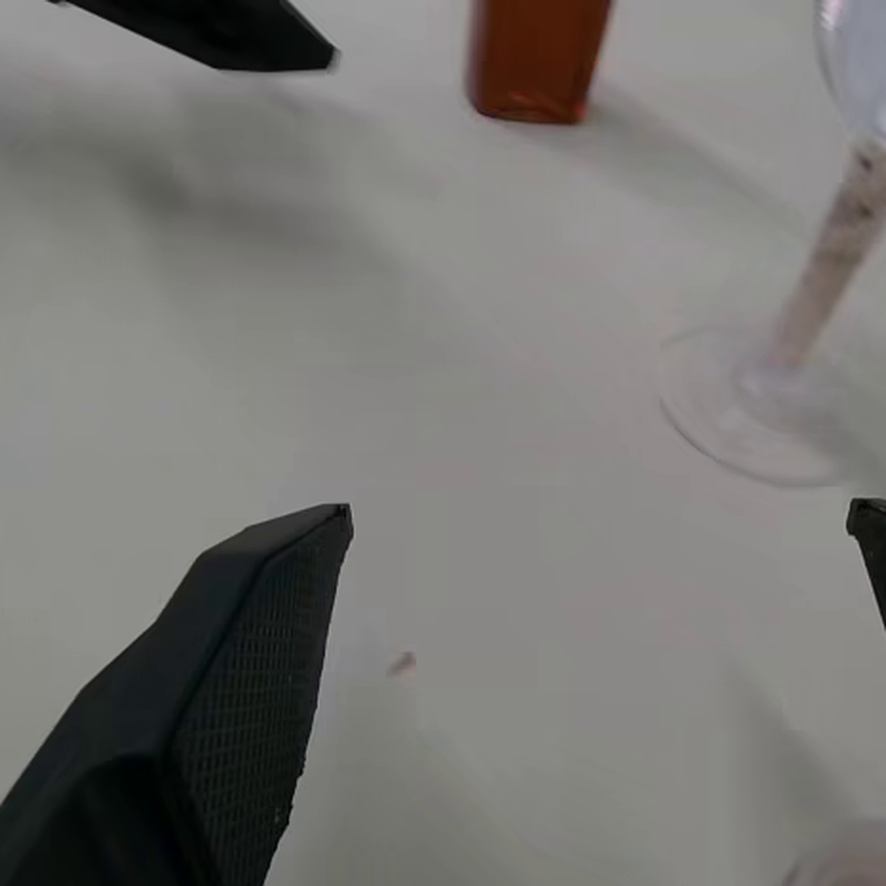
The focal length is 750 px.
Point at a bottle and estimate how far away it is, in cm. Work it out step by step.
Location: (535, 48)
Edges: (470, 61), (596, 61)
Apparent size = 596 - 470 = 126 px
Physical size ≈ 5.2 cm
Distance = focal length × physical size / apparent size = 750 × 5.2 / 126 = 31.0 cm
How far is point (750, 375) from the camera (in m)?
0.228
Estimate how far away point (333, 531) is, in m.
0.095
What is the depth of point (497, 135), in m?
0.303
